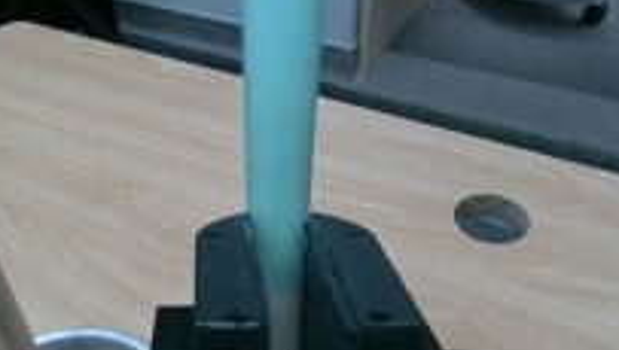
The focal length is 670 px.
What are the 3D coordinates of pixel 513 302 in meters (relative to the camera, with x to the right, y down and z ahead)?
(0.124, 0.079, 0.421)

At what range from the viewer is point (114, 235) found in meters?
0.46

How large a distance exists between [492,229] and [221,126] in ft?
0.76

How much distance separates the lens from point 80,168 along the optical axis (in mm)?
520

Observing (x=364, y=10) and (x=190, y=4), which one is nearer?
(x=364, y=10)

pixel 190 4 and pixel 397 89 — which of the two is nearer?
pixel 397 89

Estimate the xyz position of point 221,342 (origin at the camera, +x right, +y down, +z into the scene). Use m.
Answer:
(-0.010, 0.019, 0.074)

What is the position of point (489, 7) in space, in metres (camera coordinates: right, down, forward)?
(0.500, -0.472, 2.005)

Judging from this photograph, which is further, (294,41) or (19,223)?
(19,223)

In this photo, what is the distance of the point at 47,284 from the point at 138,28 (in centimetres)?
162.1

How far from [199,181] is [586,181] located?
0.928ft

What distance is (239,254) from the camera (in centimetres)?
9.1

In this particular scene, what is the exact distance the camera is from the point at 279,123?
0.09 m

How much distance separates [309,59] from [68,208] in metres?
0.44

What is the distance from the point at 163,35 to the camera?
1912mm

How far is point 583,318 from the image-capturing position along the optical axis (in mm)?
412

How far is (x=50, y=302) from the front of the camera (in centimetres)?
41.4

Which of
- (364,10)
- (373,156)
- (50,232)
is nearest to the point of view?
(50,232)

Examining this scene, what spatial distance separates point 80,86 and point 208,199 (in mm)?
211

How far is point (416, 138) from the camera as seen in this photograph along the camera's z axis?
0.55m

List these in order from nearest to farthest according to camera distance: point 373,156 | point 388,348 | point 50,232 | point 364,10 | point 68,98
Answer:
point 388,348, point 50,232, point 373,156, point 68,98, point 364,10

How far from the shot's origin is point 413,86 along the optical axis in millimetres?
1701

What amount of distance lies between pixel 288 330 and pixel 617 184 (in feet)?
1.48
